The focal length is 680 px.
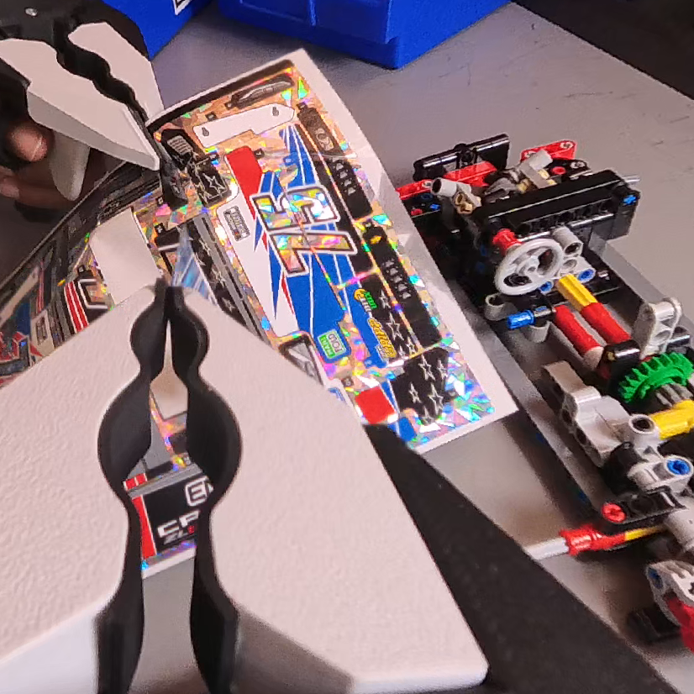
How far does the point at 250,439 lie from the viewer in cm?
9.2

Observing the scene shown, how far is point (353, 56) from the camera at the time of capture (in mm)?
472

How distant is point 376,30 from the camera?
16.66 inches

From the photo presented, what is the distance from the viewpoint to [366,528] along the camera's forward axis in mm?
82

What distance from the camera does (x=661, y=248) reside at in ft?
1.091

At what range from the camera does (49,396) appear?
0.092 metres

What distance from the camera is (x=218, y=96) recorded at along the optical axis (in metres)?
0.258

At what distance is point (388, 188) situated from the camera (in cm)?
24.6
